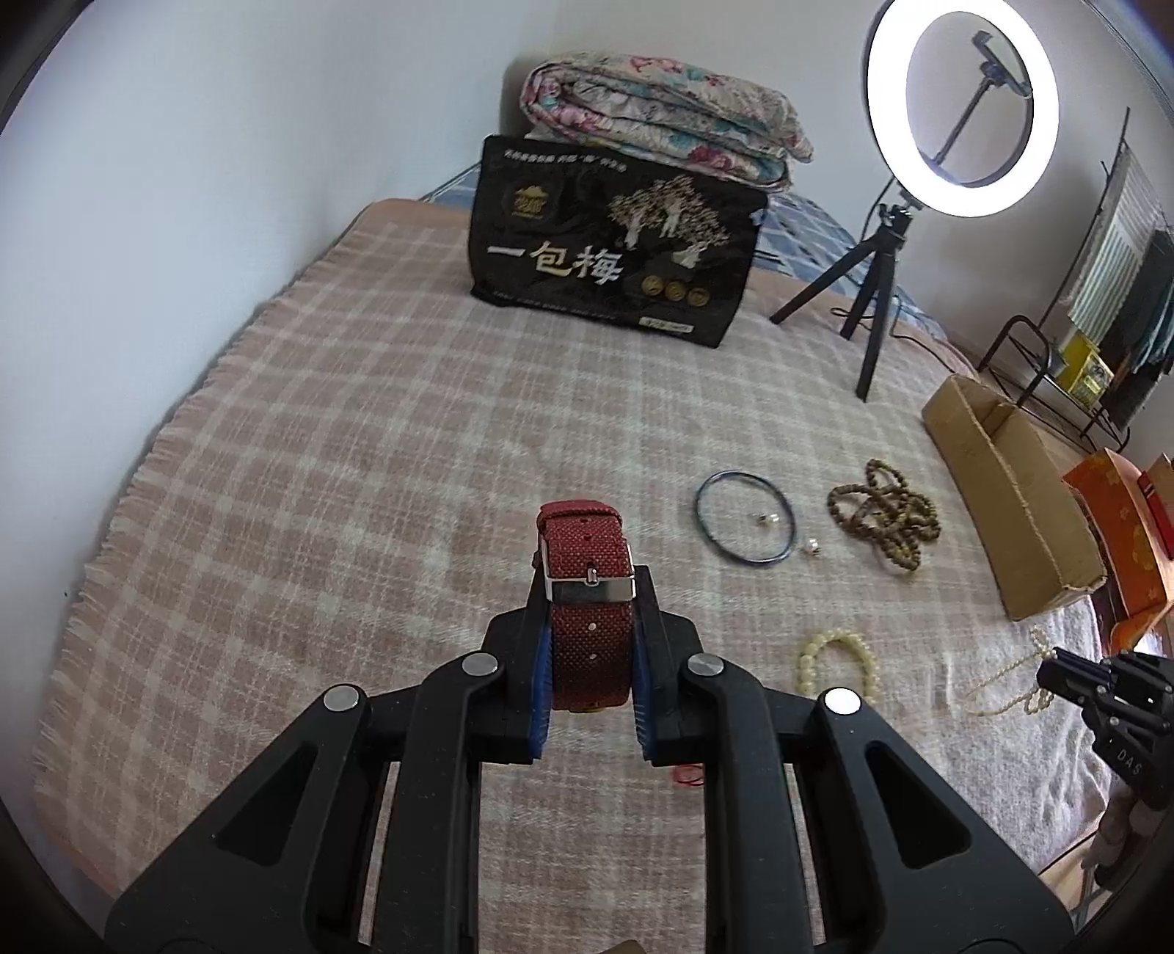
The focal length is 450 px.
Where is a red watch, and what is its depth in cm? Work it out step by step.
Position in the image: (585, 551)
Edges: (551, 608), (633, 600)
Size in pixels = sqrt((633 - 551)**2 + (608 - 600)**2) = 82 px
Real size ~ 1.8 cm
Depth = focal length * real size / size in pixels = 450 * 1.8 / 82 = 9.9 cm
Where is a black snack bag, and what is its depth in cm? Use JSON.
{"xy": [580, 230], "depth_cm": 33.6}
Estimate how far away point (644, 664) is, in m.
0.079
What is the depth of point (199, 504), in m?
0.199
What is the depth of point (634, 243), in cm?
34.2
